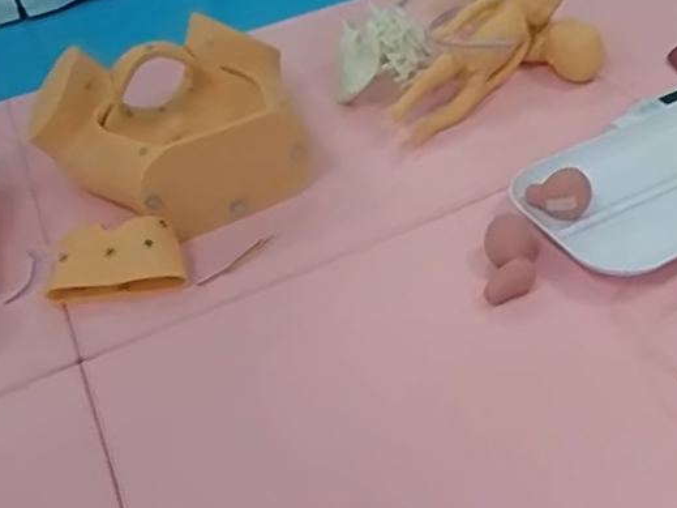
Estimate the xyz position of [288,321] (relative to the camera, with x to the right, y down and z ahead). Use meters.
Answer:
(-0.066, 0.091, 0.999)

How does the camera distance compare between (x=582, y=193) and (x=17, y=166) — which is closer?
(x=582, y=193)

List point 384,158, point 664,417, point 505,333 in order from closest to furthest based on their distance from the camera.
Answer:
1. point 664,417
2. point 505,333
3. point 384,158

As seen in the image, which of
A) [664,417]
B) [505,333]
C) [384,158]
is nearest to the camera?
[664,417]

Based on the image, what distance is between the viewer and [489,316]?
951 millimetres

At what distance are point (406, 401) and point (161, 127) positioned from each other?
691 mm

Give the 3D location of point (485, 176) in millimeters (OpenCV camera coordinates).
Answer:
(230, -120, 1141)

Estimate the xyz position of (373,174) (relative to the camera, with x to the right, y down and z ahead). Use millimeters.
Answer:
(57, -128, 1190)

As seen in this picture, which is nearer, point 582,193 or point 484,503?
point 484,503

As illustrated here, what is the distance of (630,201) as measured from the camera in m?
1.02

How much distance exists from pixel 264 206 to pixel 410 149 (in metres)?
0.27

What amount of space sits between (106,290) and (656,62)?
1.06 meters

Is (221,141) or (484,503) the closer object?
(484,503)

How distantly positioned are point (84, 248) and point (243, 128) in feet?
0.91

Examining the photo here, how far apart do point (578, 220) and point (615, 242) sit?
0.06m

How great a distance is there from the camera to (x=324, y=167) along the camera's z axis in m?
1.21

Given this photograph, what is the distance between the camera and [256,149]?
110.1 cm

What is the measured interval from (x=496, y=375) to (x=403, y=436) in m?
0.14

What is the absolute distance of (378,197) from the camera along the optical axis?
1.15 meters

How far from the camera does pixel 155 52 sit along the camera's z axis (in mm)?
1250

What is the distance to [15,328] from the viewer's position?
1.03m

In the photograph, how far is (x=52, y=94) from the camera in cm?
121.5

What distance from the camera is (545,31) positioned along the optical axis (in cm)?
133.3
